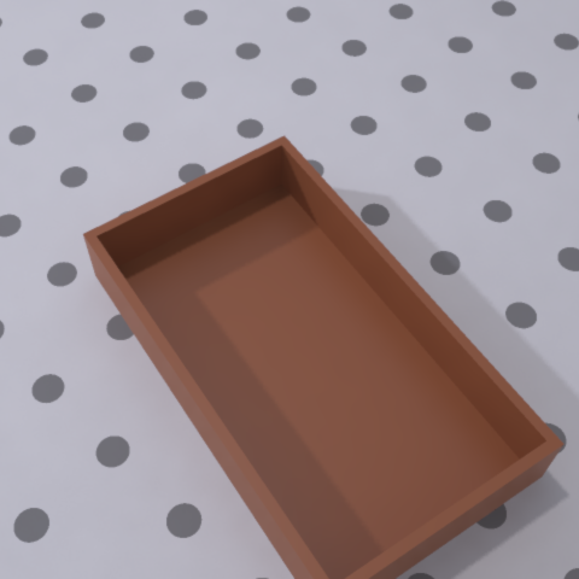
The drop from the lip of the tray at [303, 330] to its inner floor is 21 millimetres.
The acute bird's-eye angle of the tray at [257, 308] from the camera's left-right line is 56 deg.
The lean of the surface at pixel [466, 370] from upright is 0 deg.
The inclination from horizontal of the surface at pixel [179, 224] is 90 deg.
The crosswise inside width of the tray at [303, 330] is 72 millimetres.
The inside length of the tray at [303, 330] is 132 millimetres.
